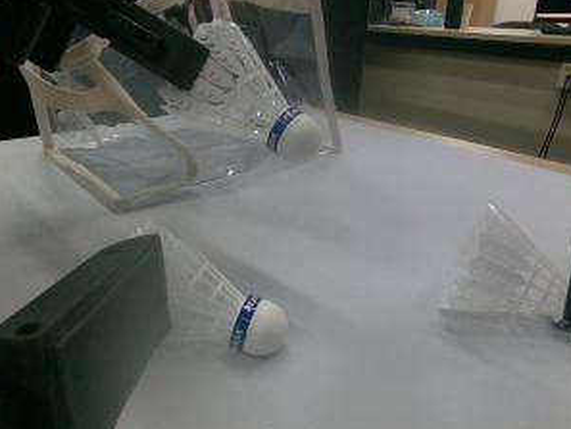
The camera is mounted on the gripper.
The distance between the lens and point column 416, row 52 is 152.6 cm.
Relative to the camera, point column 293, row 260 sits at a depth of 27.5 cm.
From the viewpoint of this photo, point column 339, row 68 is 131.9 cm away.
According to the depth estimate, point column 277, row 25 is 39.1 cm from the camera.
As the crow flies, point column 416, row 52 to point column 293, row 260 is 148.4 cm.
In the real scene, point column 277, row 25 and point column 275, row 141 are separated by 22.5 cm, point to point.
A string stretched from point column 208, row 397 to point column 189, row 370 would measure 1.9 cm.
